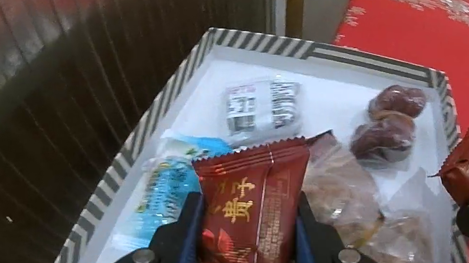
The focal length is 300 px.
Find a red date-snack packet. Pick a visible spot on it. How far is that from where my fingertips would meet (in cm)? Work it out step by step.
Where the fingertips would meet: pixel (243, 201), depth ~ 13.1 cm
Red date-snack packet: pixel (252, 187), depth ~ 10.5 cm
Forward = object depth - fingertip depth = 10.5 - 13.1 = -2.6 cm
Right of the fingertips ~ 0.3 cm
Down from the fingertips ~ -1.2 cm
Straight-line distance = sqrt(forward**2 + right**2 + down**2) = sqrt((-2.6)**2 + 0.3**2 + (-1.2)**2) = 2.9 cm
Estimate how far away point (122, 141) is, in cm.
32.6
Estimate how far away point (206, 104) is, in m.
0.251
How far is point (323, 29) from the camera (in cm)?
78.5
